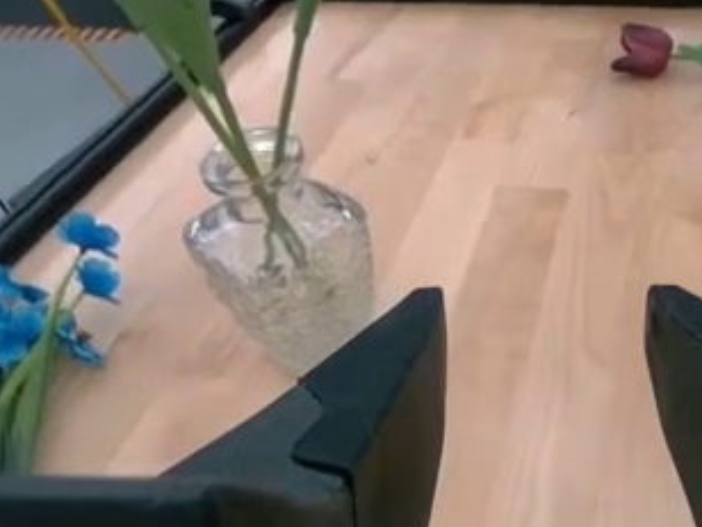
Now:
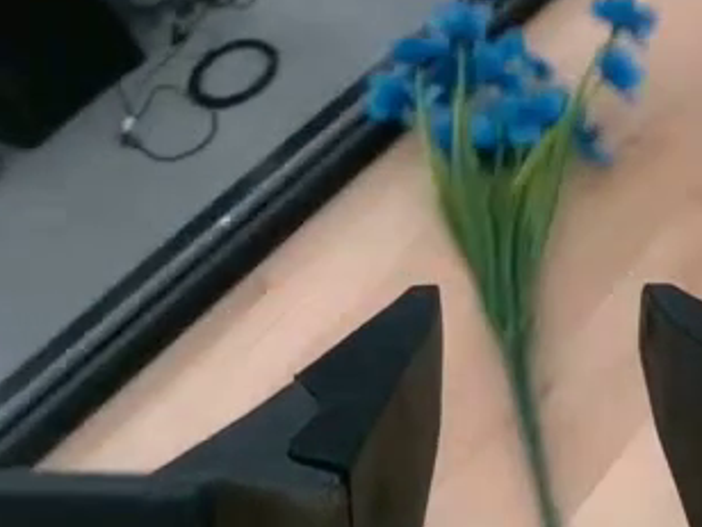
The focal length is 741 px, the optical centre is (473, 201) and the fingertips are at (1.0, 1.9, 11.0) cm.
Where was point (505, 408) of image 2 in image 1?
out of view
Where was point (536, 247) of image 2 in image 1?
[25, 455]
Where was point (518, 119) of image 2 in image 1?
[3, 342]
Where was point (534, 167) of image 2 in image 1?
[22, 380]
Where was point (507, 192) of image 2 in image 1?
out of view
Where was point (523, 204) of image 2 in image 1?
[11, 417]
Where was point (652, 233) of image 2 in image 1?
[143, 411]
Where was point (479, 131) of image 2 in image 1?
out of view
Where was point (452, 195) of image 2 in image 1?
out of view
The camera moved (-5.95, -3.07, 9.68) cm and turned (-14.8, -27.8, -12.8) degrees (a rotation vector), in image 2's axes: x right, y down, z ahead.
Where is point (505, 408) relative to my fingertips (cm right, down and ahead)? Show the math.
Match in image 1: out of view, so can't triangulate
Estimated depth ≈ 29.3 cm
Right of the camera = (x − centre x) × depth ÷ focal length = (505 − 473) × 29.3 ÷ 741 = 1.3 cm
Down from the camera = (y − centre y) × depth ÷ focal length = (408 − 201) × 29.3 ÷ 741 = 8.2 cm
Offset = (right, down, depth) − fingertips = (1.3, 8.2, 29.3) − (1.0, 1.9, 11.0) = (0.3, 6.3, 18.3) cm
Between the fingers? no
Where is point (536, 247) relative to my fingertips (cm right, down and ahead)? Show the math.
Match in image 1: (25, 455)
Lens distortion: small
Without the rotation = (25, 455) rotated by (14.8, 27.8, 12.8) degrees = (420, 182)
Shift in x = 420 − 536 = -116 px
Pixels from centre = 420 − 473 = -53 px
Depth = (focal length × move right − pixels from centre × move ahead) ÷ shift = (741 × (-5.95) − (-53) × 9.68) ÷ (-116) = (-4408.95 − (-513.04)) ÷ (-116) = -3895.91 ÷ (-116) = 33.6 cm
Right of the camera = (x − centre x) × depth ÷ focal length = (536 − 473) × 33.6 ÷ 741 = 2.9 cm
Down from the camera = (y − centre y) × depth ÷ focal length = (247 − 201) × 33.6 ÷ 741 = 2.1 cm
Offset = (right, down, depth) − fingertips = (2.9, 2.1, 33.6) − (1.0, 1.9, 11.0) = (1.9, 0.2, 22.6) cm
Between the fingers? no
